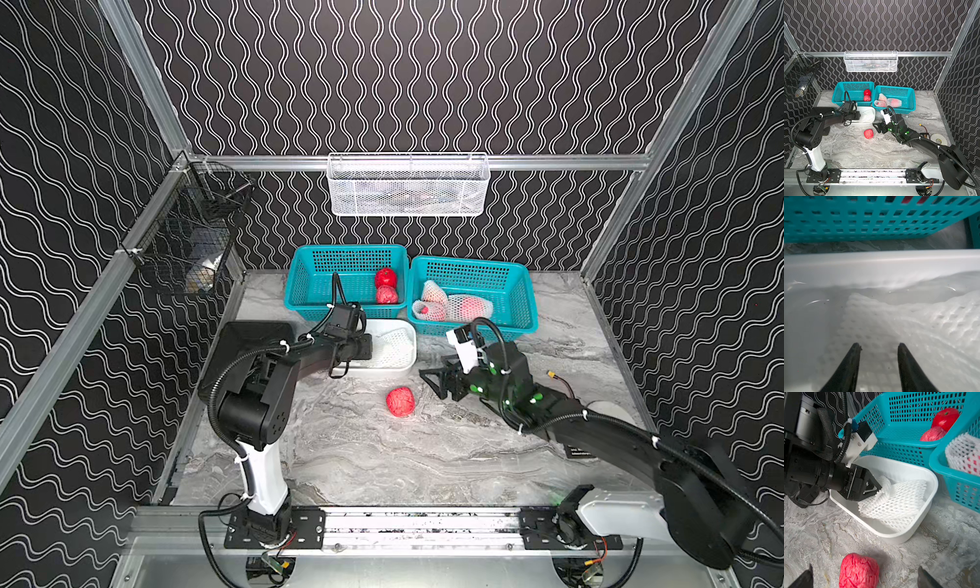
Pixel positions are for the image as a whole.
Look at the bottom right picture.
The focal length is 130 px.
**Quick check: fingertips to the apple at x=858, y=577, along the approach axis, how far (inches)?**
Approximately 3 inches.

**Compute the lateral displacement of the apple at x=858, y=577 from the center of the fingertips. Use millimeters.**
Left 12 millimeters.

